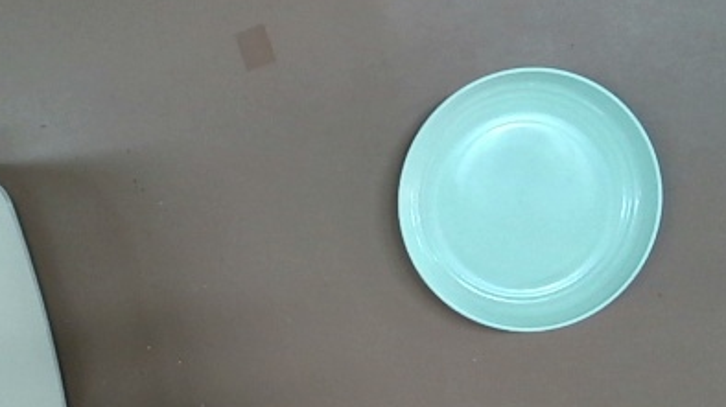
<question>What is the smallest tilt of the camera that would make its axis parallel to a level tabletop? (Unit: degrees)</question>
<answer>86 deg</answer>
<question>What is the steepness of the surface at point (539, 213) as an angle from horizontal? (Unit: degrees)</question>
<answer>0 deg</answer>
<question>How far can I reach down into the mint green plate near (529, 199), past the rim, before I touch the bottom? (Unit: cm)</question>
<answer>1.2 centimetres</answer>
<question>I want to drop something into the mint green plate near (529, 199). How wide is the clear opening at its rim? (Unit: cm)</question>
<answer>18.4 centimetres</answer>
